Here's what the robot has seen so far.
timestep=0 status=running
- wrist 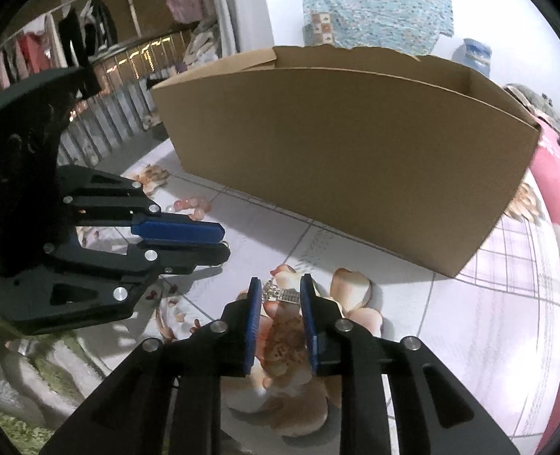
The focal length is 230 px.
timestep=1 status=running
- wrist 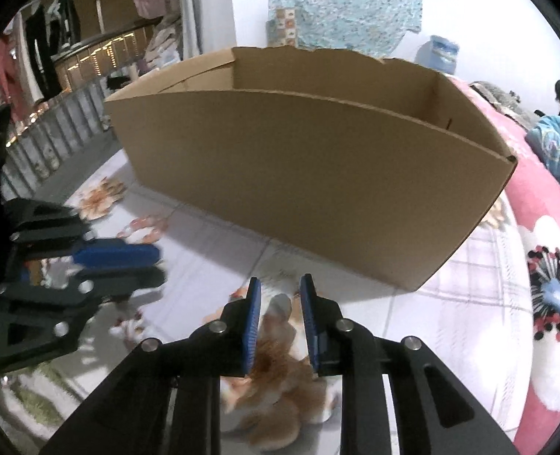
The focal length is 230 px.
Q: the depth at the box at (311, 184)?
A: 10.9 centimeters
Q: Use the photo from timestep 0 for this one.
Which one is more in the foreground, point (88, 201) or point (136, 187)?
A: point (88, 201)
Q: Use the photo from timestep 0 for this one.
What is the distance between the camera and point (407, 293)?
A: 12.3 centimeters
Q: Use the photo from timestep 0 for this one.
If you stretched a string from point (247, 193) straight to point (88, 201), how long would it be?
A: 13.8 centimeters
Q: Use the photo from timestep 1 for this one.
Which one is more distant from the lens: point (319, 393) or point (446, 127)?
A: point (446, 127)
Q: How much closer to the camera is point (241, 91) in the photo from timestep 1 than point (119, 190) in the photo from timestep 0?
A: 4.1 centimeters
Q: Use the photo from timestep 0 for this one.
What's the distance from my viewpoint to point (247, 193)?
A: 20.8 centimeters
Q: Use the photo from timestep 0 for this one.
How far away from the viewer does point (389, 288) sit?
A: 12.8 centimeters
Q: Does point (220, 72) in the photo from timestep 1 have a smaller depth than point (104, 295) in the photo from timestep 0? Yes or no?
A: no
